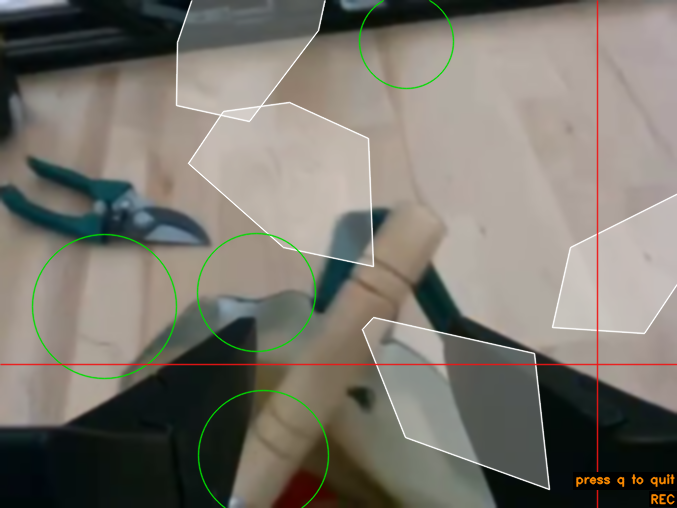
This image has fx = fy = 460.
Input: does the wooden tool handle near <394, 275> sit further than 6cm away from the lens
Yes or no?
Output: Yes.
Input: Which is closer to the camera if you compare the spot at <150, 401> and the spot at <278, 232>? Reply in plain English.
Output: Comparing the spot at <150, 401> and the spot at <278, 232>, the smaller distance from the camera belongs to the spot at <150, 401>.
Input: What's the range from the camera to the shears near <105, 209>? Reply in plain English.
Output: Seen from the camera, the shears near <105, 209> lies at a depth of 31.2cm.
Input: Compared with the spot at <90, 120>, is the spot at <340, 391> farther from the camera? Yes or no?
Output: No.
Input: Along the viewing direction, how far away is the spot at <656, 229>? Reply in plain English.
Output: The estimated depth of the spot at <656, 229> from the camera is 31.2cm.
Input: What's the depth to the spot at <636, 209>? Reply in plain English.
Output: Measured from the camera, the spot at <636, 209> is 32.0cm away.
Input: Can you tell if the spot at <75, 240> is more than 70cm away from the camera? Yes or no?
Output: No.
